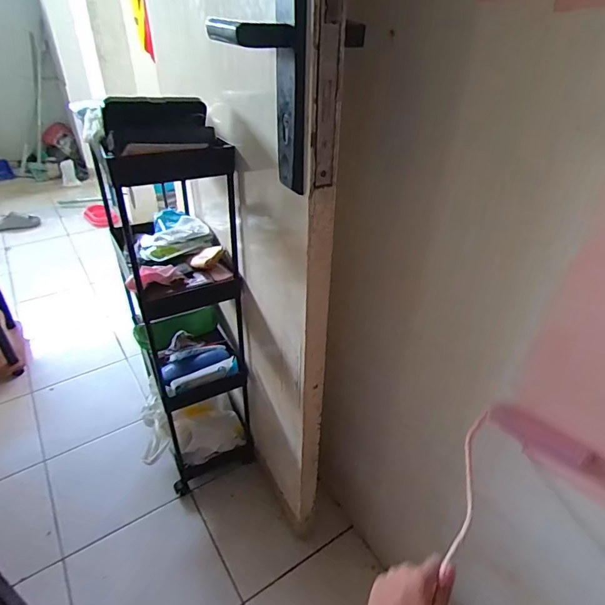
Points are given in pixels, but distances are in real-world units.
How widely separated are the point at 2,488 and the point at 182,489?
50.1 cm

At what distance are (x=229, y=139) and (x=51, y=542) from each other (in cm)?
101.0

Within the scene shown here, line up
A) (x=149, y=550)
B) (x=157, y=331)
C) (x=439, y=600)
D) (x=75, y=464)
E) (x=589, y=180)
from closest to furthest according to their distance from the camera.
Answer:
1. (x=589, y=180)
2. (x=439, y=600)
3. (x=157, y=331)
4. (x=149, y=550)
5. (x=75, y=464)

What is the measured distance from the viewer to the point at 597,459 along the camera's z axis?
1.477ft

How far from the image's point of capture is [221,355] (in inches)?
38.66

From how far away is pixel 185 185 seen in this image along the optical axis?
3.472ft

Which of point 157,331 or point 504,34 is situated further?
point 157,331

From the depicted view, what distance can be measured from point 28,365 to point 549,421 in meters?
1.580

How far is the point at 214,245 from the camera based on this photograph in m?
0.917

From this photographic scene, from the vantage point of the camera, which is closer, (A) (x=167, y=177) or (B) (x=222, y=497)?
(A) (x=167, y=177)

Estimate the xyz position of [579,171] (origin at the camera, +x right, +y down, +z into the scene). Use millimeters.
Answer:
(259, -122, 392)

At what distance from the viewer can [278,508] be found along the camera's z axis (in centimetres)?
105.2

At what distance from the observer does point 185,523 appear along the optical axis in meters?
1.050

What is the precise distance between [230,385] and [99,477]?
1.486ft

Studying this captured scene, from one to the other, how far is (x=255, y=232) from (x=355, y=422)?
1.603 ft

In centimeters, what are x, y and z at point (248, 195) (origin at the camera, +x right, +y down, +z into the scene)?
(-9.6, -19.0, 74.8)

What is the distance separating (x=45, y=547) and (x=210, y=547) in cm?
38.7

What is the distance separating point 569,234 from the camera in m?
0.417

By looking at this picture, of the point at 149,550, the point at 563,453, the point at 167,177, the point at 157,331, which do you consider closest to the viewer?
the point at 563,453

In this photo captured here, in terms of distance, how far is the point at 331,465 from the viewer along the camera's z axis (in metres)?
1.023

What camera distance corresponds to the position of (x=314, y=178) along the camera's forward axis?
49.7 cm

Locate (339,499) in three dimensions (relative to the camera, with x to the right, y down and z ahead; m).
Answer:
(0.092, 0.485, 1.033)

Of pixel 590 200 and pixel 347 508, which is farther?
pixel 347 508
